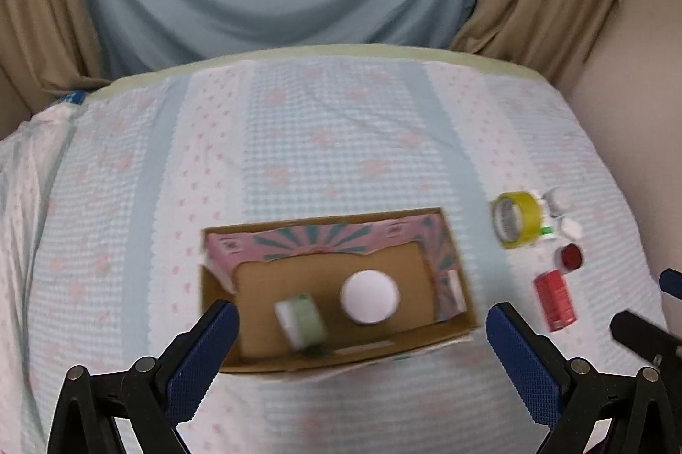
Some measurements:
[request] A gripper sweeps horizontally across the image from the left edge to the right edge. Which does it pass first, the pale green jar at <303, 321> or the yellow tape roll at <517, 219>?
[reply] the pale green jar
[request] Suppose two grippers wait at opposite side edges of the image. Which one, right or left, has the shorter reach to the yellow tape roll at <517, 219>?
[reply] right
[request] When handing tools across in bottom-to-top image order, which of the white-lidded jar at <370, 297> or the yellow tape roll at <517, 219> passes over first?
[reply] the white-lidded jar
